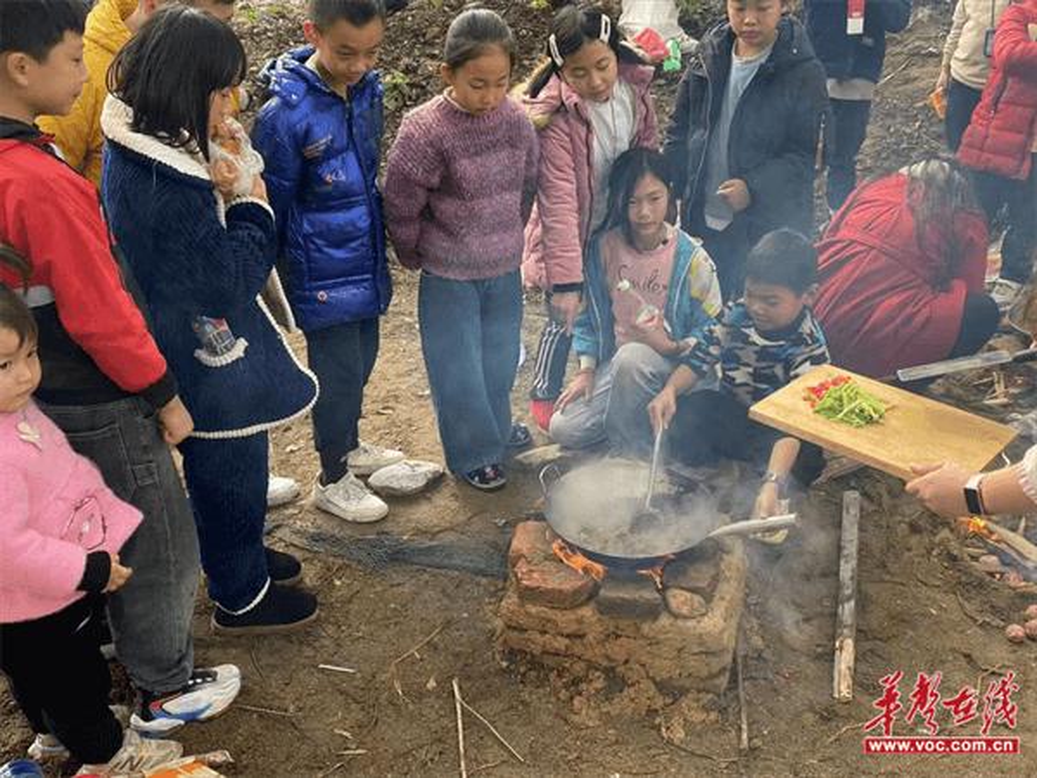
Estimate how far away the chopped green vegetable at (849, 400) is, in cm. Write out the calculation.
Opposite edges: (821, 392), (881, 421)
Real size ≈ 31.7 cm
Size in pixels = √((881 - 821)² + (421 - 392)²) = 67 px
Focal length ≈ 850 px
Distance from the camera = focal length × real size / size in pixels = 850 × 31.7 / 67 = 402.2 cm
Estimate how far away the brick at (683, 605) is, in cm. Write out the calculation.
Opposite edges: (664, 601), (707, 608)
Real size ≈ 18.0 cm
Size in pixels = √((707 - 664)² + (608 - 601)²) = 44 px
Distance from the camera = focal length × real size / size in pixels = 850 × 18.0 / 44 = 347.7 cm
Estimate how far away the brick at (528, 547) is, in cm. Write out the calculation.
Opposite edges: (544, 522), (508, 567)
Real size ≈ 25.4 cm
Size in pixels = √((544 - 508)² + (567 - 522)²) = 58 px
Distance from the camera = focal length × real size / size in pixels = 850 × 25.4 / 58 = 372.2 cm
